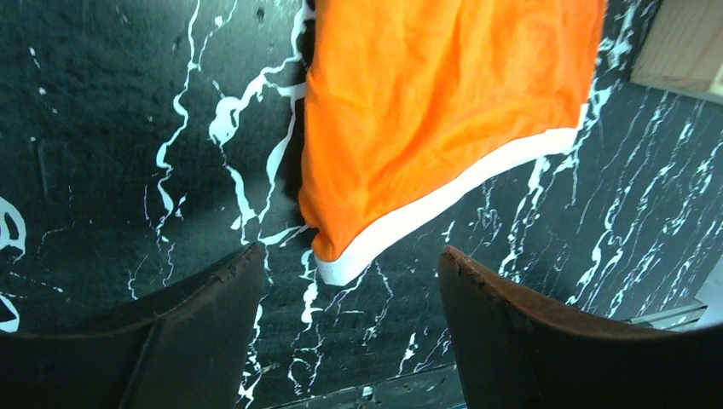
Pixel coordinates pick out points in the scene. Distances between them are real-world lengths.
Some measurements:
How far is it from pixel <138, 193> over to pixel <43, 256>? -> 4.3 centimetres
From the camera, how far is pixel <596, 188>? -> 31.7 centimetres
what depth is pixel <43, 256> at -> 14.6 centimetres
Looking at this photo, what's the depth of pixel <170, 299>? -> 8.8 centimetres
